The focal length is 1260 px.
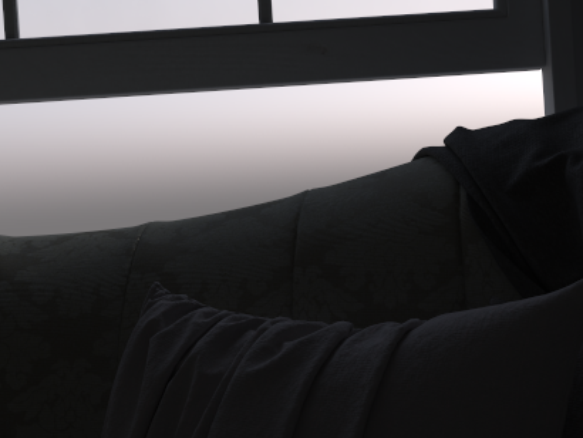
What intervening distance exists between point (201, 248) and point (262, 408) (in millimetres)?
434

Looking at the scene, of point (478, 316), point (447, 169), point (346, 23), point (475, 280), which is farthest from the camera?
point (346, 23)

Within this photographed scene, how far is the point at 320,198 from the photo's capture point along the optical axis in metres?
1.62

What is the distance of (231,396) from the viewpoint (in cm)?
121

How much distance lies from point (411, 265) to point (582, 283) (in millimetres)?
349

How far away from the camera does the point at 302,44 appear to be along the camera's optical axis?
83.4 inches

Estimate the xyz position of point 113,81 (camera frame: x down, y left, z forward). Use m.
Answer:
(-0.23, 0.30, 2.13)

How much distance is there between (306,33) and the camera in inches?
83.4

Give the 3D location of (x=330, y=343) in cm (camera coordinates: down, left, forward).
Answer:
(12, -4, 122)

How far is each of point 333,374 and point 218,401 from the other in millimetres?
121

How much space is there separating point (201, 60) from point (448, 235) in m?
0.77

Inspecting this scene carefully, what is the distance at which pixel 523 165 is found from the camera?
150 cm

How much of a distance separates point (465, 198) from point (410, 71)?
63 centimetres

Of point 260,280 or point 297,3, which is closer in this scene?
point 260,280

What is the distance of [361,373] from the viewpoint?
117 cm

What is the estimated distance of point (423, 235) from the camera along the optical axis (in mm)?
1506

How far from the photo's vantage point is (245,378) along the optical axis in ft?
3.98

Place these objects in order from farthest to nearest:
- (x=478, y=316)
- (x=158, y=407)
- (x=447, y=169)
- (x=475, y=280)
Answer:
(x=447, y=169) > (x=475, y=280) > (x=158, y=407) > (x=478, y=316)

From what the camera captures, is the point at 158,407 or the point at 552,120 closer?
the point at 158,407

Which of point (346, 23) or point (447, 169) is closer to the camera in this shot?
point (447, 169)

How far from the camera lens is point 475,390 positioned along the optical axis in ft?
3.68

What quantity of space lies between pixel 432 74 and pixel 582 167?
2.37ft

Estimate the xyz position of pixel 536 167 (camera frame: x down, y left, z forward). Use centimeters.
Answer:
(-6, -29, 148)
